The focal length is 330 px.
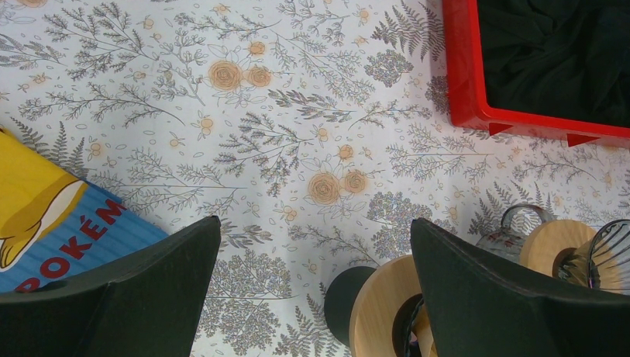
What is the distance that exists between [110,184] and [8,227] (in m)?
0.087

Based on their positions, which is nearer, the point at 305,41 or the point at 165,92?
the point at 165,92

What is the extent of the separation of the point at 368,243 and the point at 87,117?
344mm

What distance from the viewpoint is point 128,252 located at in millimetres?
327

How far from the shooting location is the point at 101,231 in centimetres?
32.3

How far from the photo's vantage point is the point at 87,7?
15.16 inches

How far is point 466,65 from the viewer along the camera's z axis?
0.423m

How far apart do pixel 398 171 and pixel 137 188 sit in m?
0.308

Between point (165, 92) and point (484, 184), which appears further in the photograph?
point (484, 184)

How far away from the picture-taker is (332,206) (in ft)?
1.318

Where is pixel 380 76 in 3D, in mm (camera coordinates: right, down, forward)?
(91, -140, 458)

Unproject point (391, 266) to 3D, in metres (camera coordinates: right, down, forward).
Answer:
(0.059, 0.067, 0.253)

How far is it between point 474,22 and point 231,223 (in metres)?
0.386

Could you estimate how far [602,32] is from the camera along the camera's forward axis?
1.571 feet

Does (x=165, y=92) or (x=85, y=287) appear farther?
(x=165, y=92)

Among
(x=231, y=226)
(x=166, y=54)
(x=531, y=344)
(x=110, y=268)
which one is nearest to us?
(x=531, y=344)

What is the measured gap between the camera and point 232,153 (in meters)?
0.388

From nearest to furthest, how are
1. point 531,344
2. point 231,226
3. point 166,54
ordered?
point 531,344, point 231,226, point 166,54

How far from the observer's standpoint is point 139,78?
0.381m

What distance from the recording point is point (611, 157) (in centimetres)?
52.8

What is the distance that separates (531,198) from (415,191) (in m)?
0.188

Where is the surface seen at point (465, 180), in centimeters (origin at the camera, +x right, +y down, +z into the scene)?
(20.7, 0.3, 45.4)

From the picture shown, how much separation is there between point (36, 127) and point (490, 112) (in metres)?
0.498
